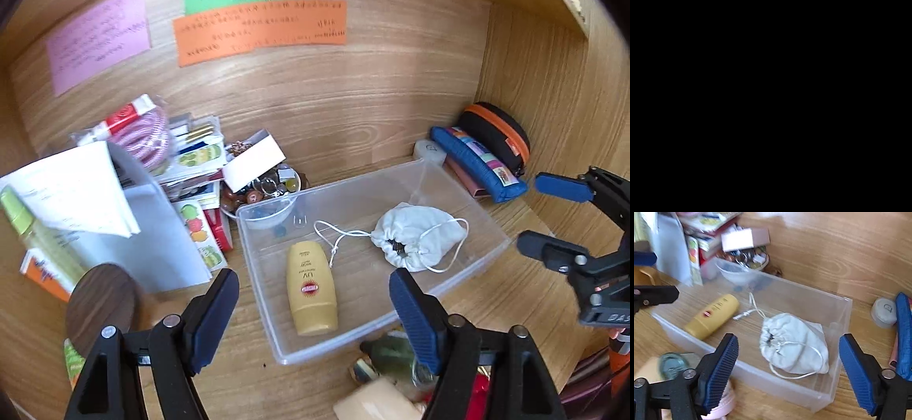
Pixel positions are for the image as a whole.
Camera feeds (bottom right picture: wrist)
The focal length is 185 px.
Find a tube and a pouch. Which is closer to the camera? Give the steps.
Tube: at (712, 316), depth ≈ 28.1 cm
Pouch: at (793, 346), depth ≈ 24.2 cm
Compare the depths: 24.2 < 28.1
Closer: pouch
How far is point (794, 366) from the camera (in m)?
0.24
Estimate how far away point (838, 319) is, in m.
0.30
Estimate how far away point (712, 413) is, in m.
0.15
